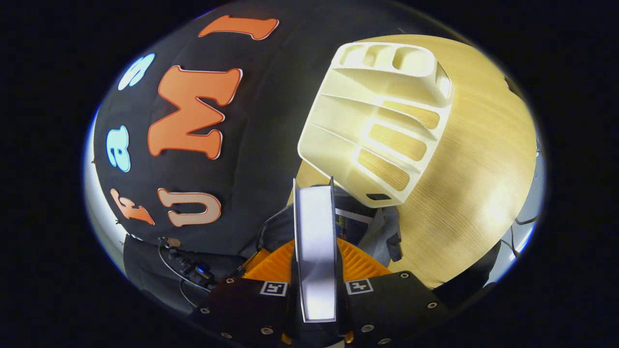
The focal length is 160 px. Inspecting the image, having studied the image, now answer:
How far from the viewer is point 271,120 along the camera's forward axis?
1.723 ft

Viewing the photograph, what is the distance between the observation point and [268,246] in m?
0.278

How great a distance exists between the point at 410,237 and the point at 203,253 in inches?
37.84

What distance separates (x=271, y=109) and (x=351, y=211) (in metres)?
0.466

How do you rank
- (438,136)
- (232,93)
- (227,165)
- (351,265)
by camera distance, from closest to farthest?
(351,265) < (438,136) < (232,93) < (227,165)

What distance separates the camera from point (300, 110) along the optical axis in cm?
56.2

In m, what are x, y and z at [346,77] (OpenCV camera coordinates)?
(0.083, -0.262, 0.278)

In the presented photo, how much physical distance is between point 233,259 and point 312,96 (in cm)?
104.4

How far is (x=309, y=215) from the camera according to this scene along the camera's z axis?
11.6 centimetres

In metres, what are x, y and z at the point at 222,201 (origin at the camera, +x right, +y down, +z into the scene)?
(-0.384, 0.116, 0.600)

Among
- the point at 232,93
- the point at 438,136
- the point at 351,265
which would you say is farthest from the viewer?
the point at 232,93

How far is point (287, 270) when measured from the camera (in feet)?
0.287

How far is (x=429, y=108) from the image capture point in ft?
0.761

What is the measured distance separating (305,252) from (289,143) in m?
0.585

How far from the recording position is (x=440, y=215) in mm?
214

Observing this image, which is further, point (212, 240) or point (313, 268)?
point (212, 240)

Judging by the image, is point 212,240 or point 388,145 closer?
point 388,145

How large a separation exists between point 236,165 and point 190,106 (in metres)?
0.315

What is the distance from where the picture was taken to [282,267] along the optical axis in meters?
0.092

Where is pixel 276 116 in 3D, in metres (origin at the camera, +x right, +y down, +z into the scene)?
(-0.124, -0.258, 0.528)

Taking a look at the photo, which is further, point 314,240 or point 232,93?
point 232,93

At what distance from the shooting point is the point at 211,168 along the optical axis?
0.494 m

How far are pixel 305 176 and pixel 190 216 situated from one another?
23.13 inches
